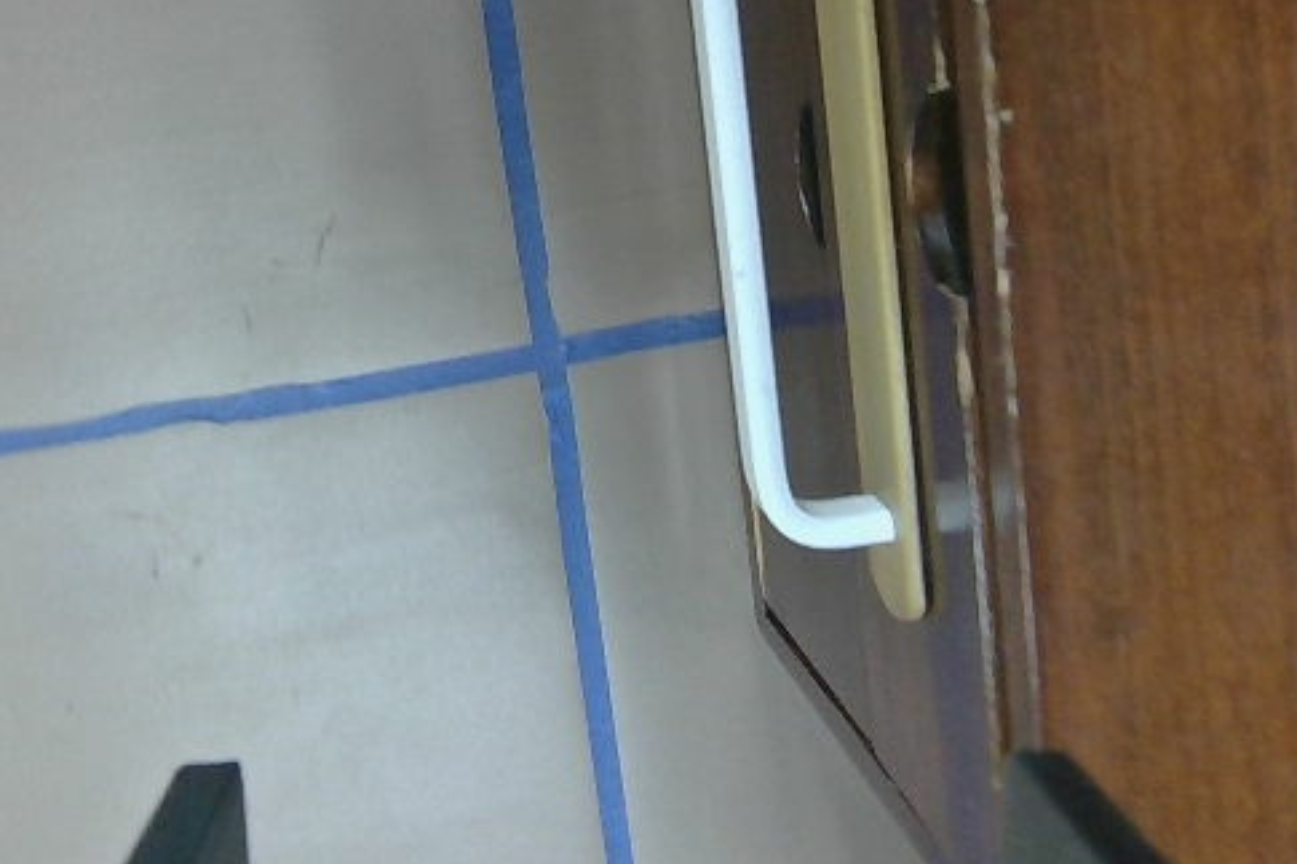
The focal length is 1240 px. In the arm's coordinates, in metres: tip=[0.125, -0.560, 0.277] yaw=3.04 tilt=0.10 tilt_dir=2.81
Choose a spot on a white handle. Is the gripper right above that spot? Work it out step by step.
White handle: at (726, 145)
Spot straight below the gripper: (482, 397)
Error right in the image ~ 0.046 m
Error up in the image ~ 0.083 m
Image right, in the arm's axes = (cos(yaw), sin(yaw)) = (cos(3.04), sin(3.04)) = (-0.995, 0.101)
Image up, in the arm's axes = (-sin(yaw), cos(yaw)) = (-0.101, -0.995)
Move = error right * image right + error up * image up = 0.046 * (-0.995, 0.101) + 0.083 * (-0.101, -0.995) = (-0.054, -0.078) m
New position = tip + move = (0.125, -0.560) + (-0.054, -0.078) = (0.071, -0.638) m
Distance to move = sqrt((-0.054)**2 + (-0.078)**2) = 0.095 m
Lined up (within 0.02 m)? 0.095 >= 0.02, so no
